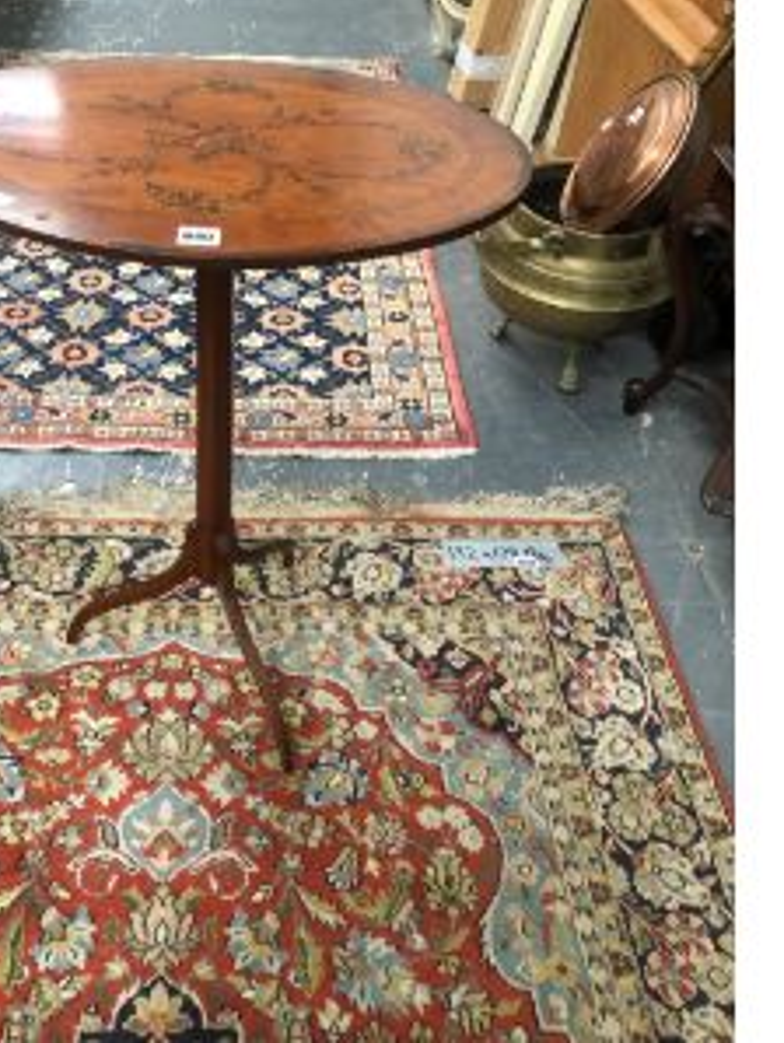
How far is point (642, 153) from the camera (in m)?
2.04
